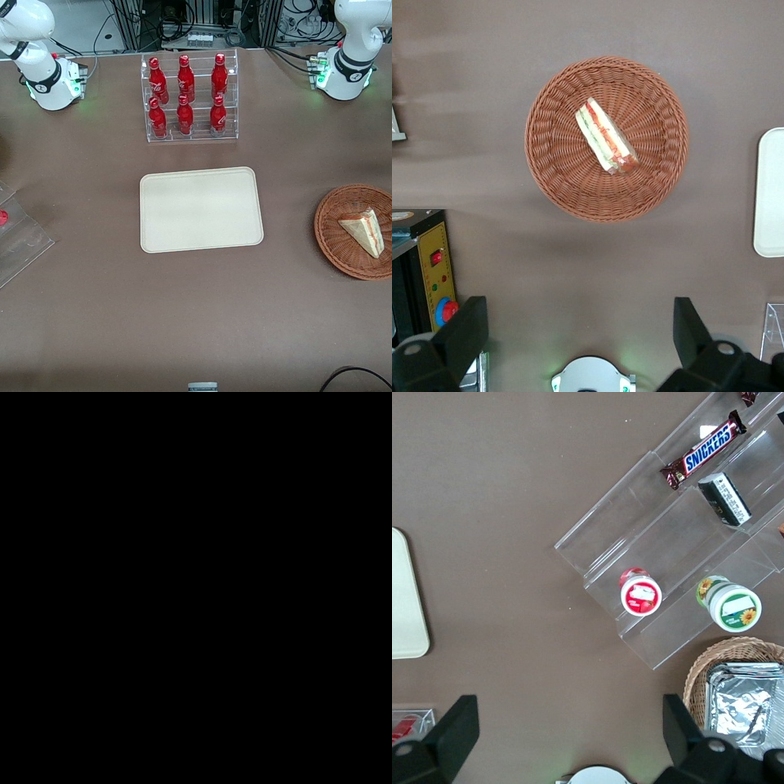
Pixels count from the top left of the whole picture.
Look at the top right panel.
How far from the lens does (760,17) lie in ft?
1.780

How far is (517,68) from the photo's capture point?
0.603m

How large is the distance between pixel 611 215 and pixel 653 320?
0.285 metres

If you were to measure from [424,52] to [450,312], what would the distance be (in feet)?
1.693

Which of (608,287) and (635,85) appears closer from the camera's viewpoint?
(635,85)

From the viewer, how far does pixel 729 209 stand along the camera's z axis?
628 millimetres

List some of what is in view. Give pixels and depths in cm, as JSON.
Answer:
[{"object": "triangular sandwich", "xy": [606, 137], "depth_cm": 51.5}, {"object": "basket", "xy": [548, 163], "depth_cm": 61.6}]

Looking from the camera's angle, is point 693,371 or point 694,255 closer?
point 693,371

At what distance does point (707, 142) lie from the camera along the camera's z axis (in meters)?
0.601

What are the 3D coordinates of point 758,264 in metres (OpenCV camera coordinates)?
(0.363, 0.147, 0.651)

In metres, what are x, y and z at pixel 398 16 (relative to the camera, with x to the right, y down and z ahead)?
(-0.345, -0.327, 0.601)

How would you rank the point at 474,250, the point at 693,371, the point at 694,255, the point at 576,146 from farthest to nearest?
1. the point at 474,250
2. the point at 694,255
3. the point at 576,146
4. the point at 693,371

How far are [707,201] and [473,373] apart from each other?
0.638 m

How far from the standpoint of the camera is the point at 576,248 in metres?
0.680

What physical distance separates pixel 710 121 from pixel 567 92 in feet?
0.900

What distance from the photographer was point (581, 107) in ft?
1.964

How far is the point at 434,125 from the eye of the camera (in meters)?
0.644

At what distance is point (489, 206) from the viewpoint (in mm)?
674
